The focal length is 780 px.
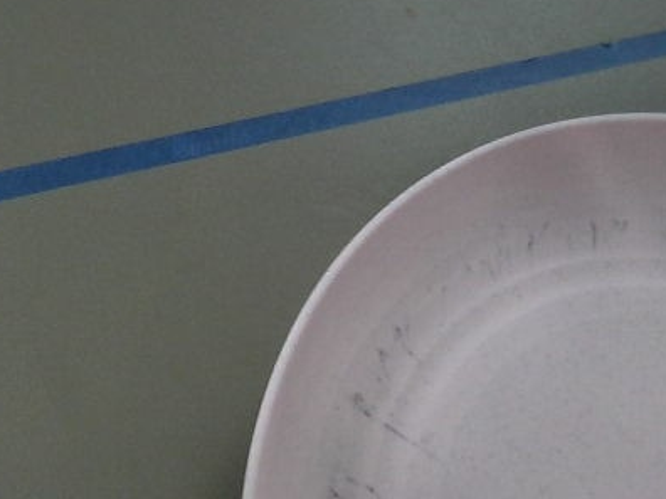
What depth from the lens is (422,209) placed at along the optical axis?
201mm

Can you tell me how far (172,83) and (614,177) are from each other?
0.437 feet

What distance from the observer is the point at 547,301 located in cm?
21.8

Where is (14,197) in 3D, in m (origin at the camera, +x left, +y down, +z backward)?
(0.092, -0.015, -0.221)

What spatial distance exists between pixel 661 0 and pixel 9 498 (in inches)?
10.34

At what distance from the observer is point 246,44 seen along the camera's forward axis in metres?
0.255

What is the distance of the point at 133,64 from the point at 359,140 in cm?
7.5

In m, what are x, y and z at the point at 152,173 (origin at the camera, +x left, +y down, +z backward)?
(0.054, -0.022, -0.230)

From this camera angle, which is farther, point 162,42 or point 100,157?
point 162,42

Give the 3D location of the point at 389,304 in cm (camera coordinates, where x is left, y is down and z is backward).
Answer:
(-1.4, 1.4, -19.9)

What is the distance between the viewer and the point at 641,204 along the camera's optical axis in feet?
0.741

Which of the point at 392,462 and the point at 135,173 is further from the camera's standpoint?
the point at 135,173

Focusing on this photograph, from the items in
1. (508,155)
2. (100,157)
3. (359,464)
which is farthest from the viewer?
(100,157)

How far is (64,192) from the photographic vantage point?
22.4 cm

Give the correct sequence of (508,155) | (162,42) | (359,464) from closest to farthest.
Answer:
1. (359,464)
2. (508,155)
3. (162,42)

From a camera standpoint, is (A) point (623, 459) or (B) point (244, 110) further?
(B) point (244, 110)

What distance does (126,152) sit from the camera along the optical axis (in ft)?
0.762

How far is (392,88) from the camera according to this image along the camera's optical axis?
0.835ft

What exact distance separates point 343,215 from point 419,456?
0.244 feet

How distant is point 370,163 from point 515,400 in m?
0.083

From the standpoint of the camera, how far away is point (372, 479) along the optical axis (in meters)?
0.188

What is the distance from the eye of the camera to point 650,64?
0.891ft

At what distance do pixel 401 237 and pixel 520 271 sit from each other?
0.039m
